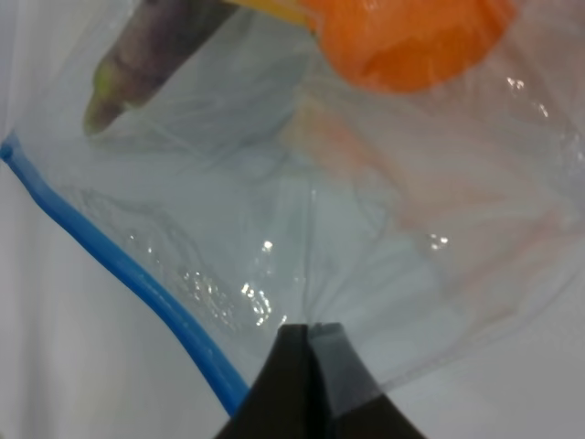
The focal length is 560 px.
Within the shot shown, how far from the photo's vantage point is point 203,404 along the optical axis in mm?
345

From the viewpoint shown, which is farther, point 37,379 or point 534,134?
point 37,379

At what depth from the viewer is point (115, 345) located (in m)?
0.425

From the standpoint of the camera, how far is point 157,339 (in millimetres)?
379

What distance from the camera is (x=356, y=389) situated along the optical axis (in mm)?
89

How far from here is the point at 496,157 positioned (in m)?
0.185

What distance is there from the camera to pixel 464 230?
190 millimetres

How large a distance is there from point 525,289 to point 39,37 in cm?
58.6

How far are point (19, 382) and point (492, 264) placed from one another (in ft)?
1.829

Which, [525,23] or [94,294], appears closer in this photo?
[525,23]

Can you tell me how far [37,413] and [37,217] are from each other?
19.3 cm

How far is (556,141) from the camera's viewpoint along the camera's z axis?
17.2 centimetres

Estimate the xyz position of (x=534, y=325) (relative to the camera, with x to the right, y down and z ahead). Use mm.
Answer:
(74, 33, 174)

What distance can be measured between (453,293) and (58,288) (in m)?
0.431

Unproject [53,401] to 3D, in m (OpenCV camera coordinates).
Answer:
(-0.221, 0.165, 0.514)

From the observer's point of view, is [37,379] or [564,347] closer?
[564,347]

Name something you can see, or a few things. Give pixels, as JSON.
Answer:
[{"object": "bag", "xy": [366, 229]}, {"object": "blue zipper strip", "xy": [119, 265]}]

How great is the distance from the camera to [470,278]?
188 mm
